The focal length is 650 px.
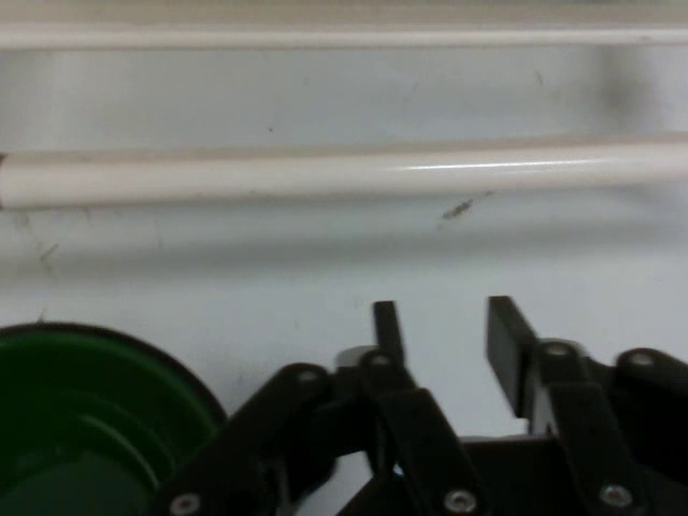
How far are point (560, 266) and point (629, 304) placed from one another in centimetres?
3.5

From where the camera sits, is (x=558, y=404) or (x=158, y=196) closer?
(x=558, y=404)

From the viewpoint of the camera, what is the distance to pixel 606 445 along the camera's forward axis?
102mm

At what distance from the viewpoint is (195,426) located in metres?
0.217

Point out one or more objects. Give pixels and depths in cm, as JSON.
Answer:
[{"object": "green bowl", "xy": [74, 418], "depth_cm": 23.0}]

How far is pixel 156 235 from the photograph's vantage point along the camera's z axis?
0.950 ft

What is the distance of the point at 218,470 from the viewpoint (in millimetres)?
112

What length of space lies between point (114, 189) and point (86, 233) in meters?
0.131

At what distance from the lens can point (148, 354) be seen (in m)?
0.218

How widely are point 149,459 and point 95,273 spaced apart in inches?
3.64

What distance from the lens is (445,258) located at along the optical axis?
0.973ft

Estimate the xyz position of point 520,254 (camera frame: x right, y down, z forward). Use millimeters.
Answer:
(81, -1, 301)

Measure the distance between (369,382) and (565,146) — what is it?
3.84 inches

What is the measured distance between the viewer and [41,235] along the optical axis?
0.944ft

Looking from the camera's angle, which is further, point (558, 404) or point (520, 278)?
point (520, 278)

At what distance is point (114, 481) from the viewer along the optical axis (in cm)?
23.4

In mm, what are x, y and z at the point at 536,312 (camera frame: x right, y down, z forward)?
(86, 25, 293)
